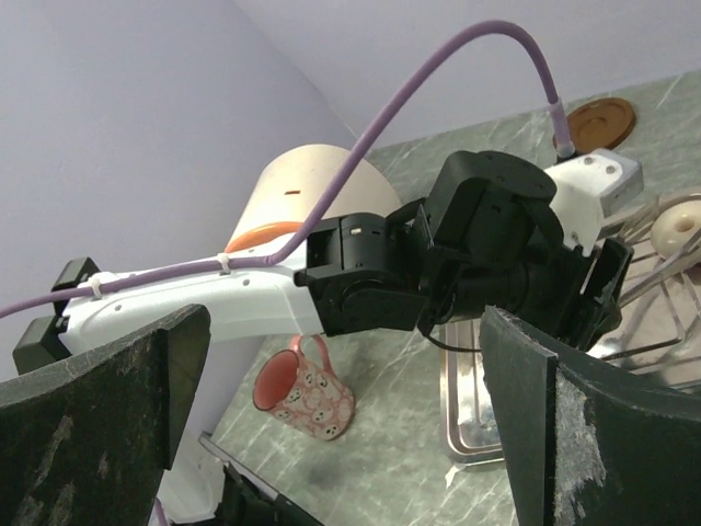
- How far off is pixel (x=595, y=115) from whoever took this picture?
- Relative to the camera, pixel (x=595, y=115) sits at a depth of 673 mm.
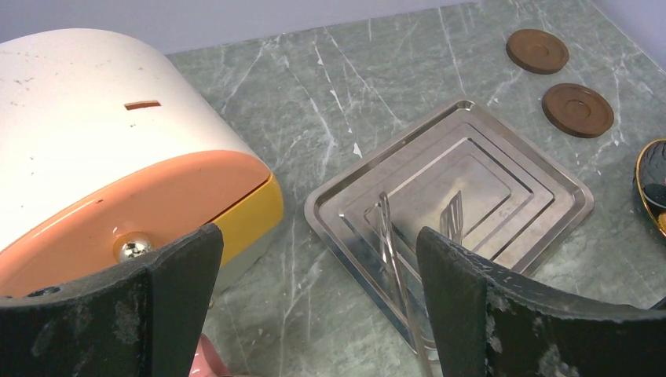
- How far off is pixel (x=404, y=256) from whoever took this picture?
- Relative to the camera, pixel (x=404, y=256) sits at a depth of 435 mm.
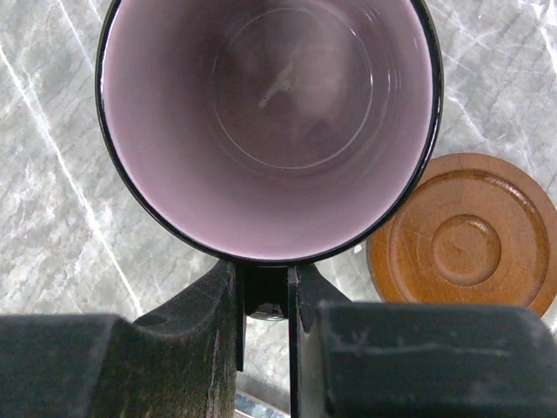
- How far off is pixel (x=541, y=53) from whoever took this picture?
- Relative to the camera, pixel (x=541, y=53) sits at a depth of 220 mm.
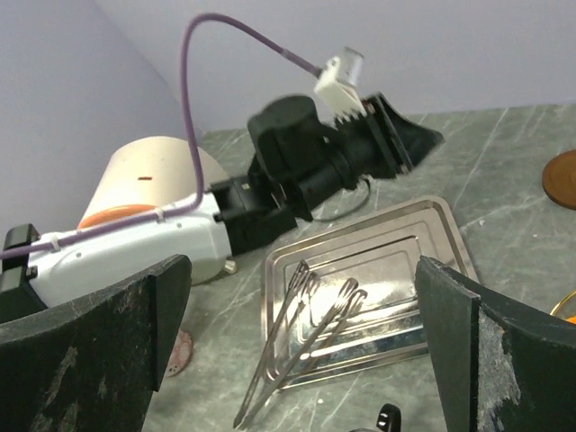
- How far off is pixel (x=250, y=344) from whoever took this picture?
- Relative to the camera, pixel (x=250, y=344) sits at a depth of 662 mm.
